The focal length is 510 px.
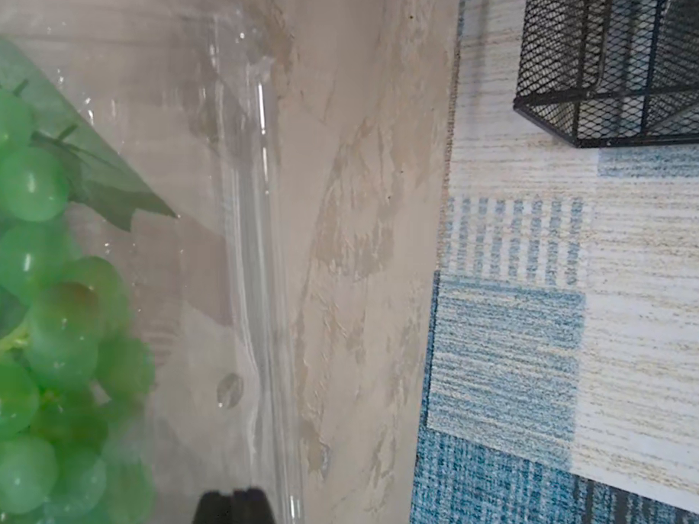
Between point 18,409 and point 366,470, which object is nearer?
point 18,409

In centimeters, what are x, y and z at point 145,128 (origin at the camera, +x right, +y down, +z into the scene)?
(-8.6, -5.2, 20.1)

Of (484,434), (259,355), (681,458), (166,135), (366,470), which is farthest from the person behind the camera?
(484,434)

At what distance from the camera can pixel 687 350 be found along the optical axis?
426mm

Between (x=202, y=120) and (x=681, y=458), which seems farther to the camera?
(x=681, y=458)

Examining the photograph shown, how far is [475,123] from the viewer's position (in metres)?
0.494

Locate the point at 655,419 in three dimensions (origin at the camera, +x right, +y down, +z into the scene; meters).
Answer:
(0.208, 0.103, 0.433)

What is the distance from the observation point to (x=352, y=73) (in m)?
0.334

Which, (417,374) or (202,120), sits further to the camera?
(417,374)

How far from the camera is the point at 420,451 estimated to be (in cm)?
50.9

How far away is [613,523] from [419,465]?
0.472 feet

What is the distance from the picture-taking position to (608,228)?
448mm

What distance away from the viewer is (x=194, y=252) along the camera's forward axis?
231 millimetres

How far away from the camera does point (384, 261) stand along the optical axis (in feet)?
1.281

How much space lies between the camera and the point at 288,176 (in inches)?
11.25

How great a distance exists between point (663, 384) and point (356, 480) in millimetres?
228

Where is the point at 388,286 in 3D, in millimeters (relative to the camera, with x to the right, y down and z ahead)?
(23, 16, 399)

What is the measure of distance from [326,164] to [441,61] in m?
0.184

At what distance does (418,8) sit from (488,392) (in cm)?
30.0

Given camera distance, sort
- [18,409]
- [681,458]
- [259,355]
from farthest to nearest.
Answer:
[681,458] → [259,355] → [18,409]

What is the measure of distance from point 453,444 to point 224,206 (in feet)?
1.110

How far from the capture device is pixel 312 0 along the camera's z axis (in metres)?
0.291

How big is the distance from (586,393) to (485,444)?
88mm
